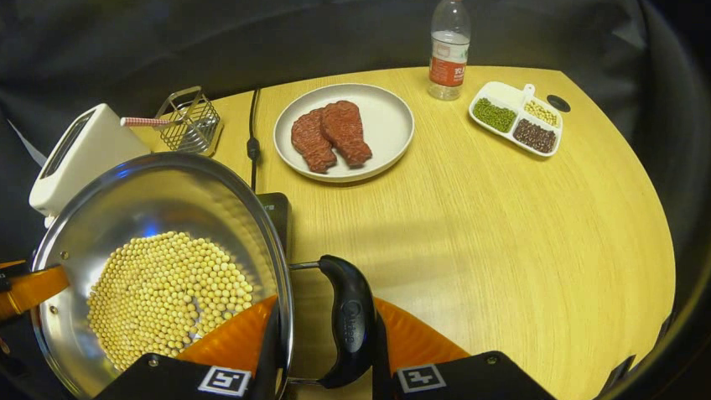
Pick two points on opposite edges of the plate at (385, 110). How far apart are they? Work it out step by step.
True size ~ 21.0 cm
Opposite edges: (274, 132), (412, 132)
Apparent size = 412 - 274 = 138 px
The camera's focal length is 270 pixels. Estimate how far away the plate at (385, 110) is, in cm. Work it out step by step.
Depth = focal length * true size / apparent size = 270 * 21.0 / 138 = 41.1 cm
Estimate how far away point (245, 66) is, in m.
0.483
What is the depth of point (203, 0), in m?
0.329
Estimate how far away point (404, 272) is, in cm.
27.4
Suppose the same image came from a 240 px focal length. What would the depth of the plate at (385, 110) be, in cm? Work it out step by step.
Depth = focal length * true size / apparent size = 240 * 21.0 / 138 = 36.5 cm
